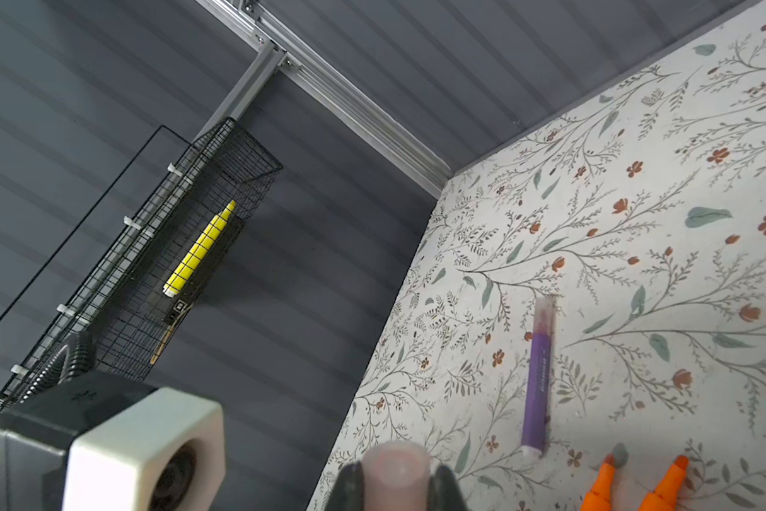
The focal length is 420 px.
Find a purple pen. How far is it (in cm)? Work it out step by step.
Pixel: (539, 377)
Endpoints: (532, 451), (547, 295)
Apparent size = √((547 - 532)² + (451 - 295)²) = 157 px
Real size ≈ 13.1 cm
Depth = focal length · real size / apparent size = 420 · 13.1 / 157 = 35.0 cm
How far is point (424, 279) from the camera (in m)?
0.663
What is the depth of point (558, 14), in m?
0.504
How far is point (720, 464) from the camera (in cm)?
22.6
